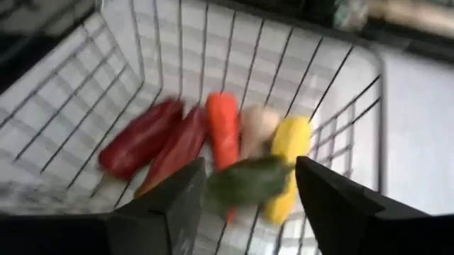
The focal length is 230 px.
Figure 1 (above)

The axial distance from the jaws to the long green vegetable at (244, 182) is 6.1 centimeters.
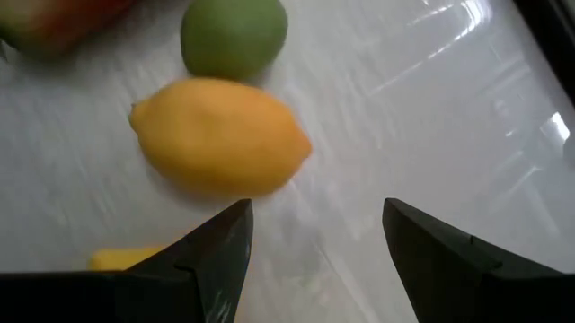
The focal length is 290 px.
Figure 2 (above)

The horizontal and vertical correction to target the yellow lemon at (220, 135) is 3.8 centimeters to the left and 2.4 centimeters up.
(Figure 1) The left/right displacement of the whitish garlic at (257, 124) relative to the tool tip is 2.5 centimeters to the right.
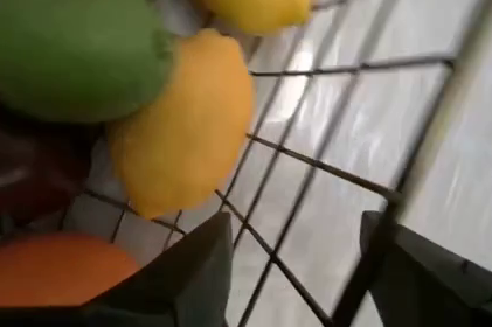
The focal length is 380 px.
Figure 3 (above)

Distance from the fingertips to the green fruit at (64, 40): 8.3 centimeters.
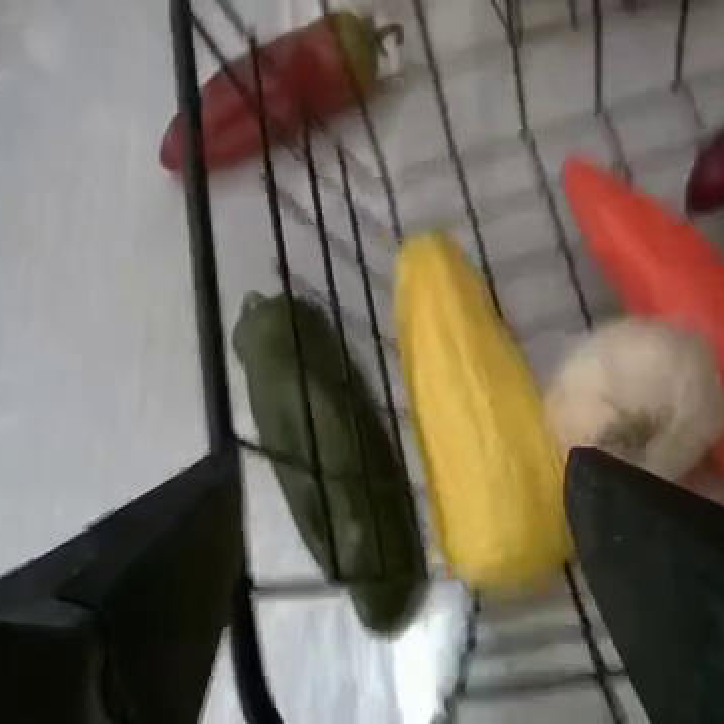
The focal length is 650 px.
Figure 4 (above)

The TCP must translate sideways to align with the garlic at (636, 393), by 6.4 centimeters to the right.
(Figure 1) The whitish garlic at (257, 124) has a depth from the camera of 26.2 centimeters.
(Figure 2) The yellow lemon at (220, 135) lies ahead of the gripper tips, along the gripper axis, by 2.4 centimeters.
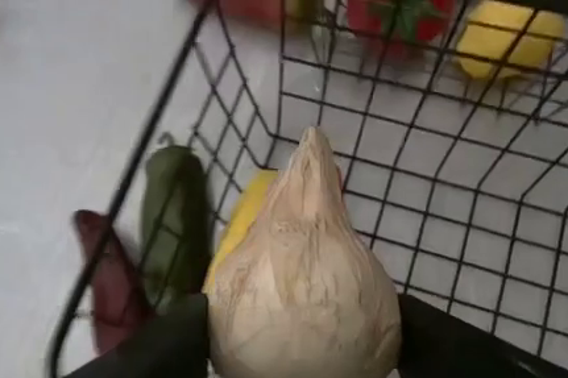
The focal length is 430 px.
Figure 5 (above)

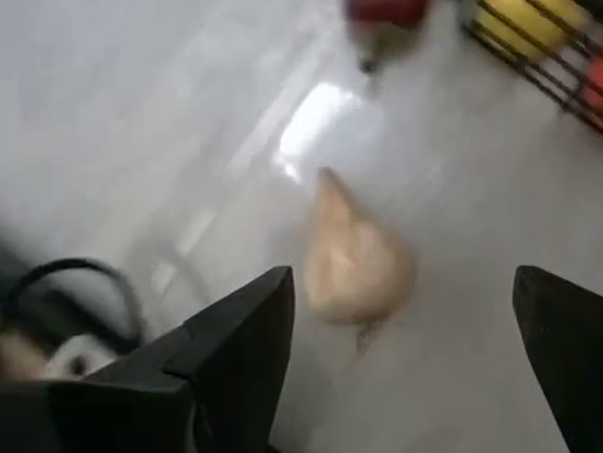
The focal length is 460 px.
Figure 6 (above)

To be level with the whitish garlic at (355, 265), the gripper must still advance 7.5 centimeters.
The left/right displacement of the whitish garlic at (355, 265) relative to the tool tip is 1.3 centimeters to the left.
